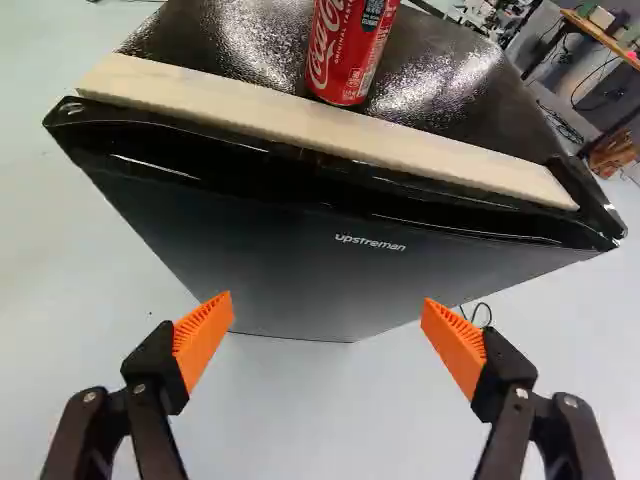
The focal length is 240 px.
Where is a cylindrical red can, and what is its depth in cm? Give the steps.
Position in the image: (347, 50)
Opposite edges: (309, 44), (381, 54)
Size in the image = √((381 − 309)² + (54 − 44)²) = 73 px
True size ≈ 5.7 cm
Distance from the camera = focal length × true size / size in the image = 240 × 5.7 / 73 = 18.7 cm
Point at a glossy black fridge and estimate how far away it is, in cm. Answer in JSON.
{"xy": [290, 261], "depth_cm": 27.9}
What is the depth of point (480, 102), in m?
0.28
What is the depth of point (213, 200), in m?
0.19
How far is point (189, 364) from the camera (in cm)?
12.4
